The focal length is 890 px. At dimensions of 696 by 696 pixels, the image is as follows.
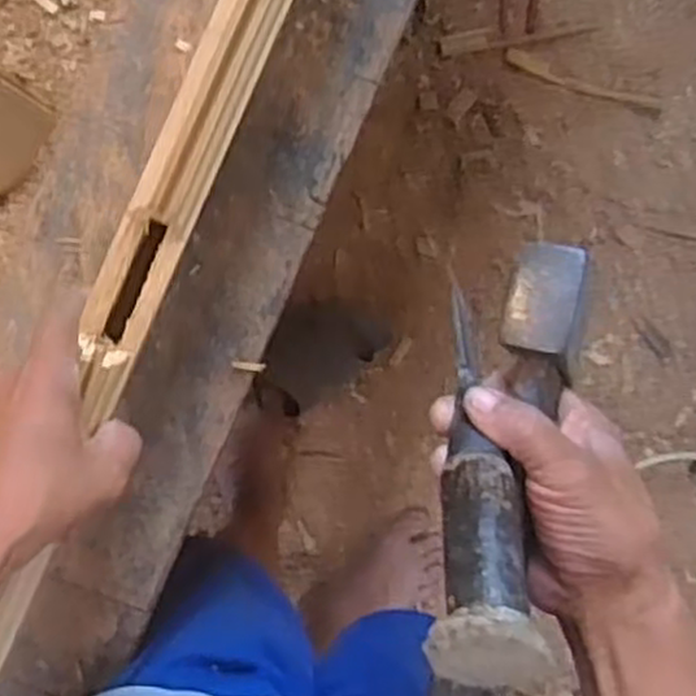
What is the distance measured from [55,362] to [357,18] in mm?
295

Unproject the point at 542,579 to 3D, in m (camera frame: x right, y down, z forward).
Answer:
(0.094, 0.112, 0.469)

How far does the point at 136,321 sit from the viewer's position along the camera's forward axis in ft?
1.576

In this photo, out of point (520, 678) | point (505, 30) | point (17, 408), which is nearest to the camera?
point (520, 678)

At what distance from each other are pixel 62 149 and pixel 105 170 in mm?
32

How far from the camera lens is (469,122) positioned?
1.193 m

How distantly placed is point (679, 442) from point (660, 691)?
0.875 metres

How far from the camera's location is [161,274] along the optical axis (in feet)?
1.564

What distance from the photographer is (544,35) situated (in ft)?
3.899

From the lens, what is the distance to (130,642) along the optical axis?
0.594 meters

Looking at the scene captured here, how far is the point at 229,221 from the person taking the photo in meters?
0.572

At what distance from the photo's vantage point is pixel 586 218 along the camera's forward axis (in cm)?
122.1

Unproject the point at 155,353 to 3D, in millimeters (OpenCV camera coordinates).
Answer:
(-126, 4, 577)

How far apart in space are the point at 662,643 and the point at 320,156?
329 mm

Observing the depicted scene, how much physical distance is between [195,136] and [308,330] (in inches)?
30.45

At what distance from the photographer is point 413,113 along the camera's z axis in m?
1.189

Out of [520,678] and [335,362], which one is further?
[335,362]

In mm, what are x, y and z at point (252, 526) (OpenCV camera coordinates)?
(-114, 206, 1065)

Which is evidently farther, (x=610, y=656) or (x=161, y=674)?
(x=161, y=674)

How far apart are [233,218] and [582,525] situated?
278 mm

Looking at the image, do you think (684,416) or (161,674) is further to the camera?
(684,416)

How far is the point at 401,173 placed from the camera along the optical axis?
1203mm

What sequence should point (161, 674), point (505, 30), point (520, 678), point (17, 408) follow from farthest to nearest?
point (505, 30), point (161, 674), point (17, 408), point (520, 678)
